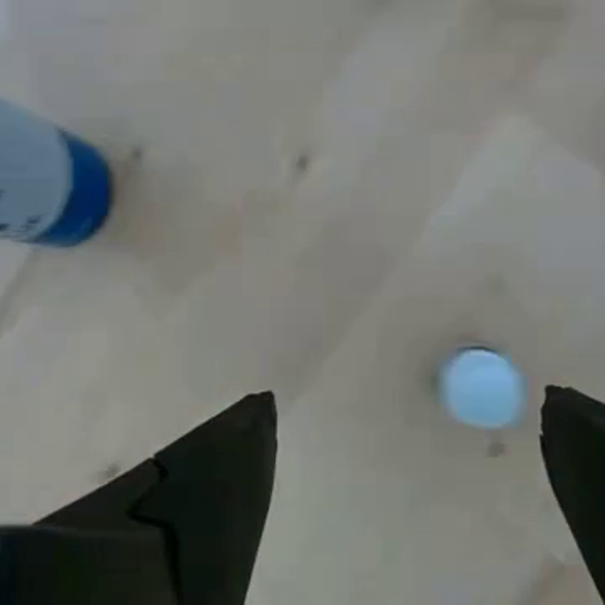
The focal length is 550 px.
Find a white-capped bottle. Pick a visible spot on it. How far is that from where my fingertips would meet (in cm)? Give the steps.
Where the fingertips would meet: at (404, 403), depth: about 11.0 cm
White-capped bottle: at (483, 387), depth: about 13.4 cm
Forward = object depth - fingertip depth = 13.4 - 11.0 = 2.4 cm
Right of the fingertips: about 2.2 cm
Down from the fingertips: about 0.0 cm
Straight-line distance = sqrt(forward^2 + right^2 + down^2) = sqrt(2.4^2 + 2.2^2 + 0.0^2) = 3.3 cm
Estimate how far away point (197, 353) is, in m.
0.167
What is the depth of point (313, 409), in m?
0.165
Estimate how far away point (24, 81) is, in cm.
17.0
